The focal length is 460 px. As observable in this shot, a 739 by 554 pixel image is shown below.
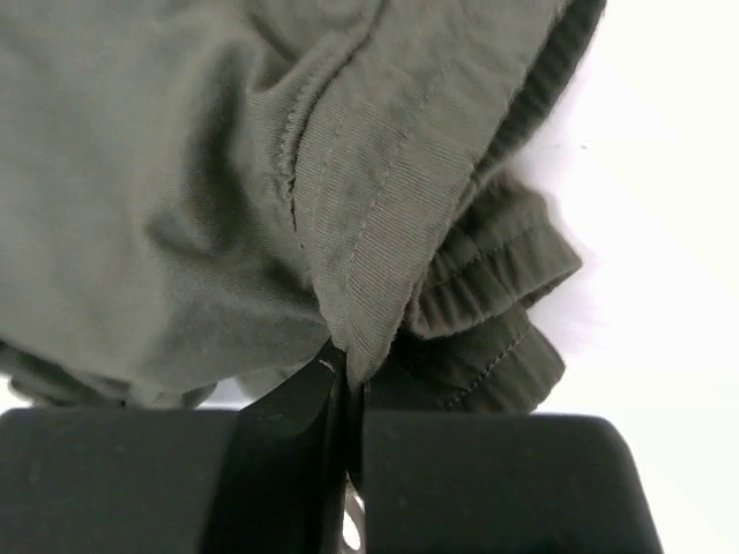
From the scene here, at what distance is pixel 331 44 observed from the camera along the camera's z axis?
0.149 m

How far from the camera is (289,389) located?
0.090 metres

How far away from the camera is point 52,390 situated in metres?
0.222

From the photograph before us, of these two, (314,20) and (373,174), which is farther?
(314,20)

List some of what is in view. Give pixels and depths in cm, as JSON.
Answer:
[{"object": "shorts", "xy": [382, 277], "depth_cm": 10.7}, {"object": "gathered waistband", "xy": [497, 277], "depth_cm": 14.6}]

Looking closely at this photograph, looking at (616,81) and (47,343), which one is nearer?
(616,81)

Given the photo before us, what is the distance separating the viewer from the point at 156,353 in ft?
0.593

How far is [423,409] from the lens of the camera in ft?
0.263

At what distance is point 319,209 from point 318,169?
0.014m

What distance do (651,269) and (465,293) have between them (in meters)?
0.076

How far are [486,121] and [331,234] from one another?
0.163 feet

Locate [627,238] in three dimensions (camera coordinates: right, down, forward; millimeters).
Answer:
(90, -13, 164)

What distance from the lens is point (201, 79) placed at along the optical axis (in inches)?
6.37

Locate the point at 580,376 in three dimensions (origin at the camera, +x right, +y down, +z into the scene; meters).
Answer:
(0.077, 0.040, 0.174)

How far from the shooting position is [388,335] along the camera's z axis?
0.105 meters

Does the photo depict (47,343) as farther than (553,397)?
Yes

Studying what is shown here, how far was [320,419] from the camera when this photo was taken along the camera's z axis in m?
0.075

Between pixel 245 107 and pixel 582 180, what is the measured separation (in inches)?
4.97
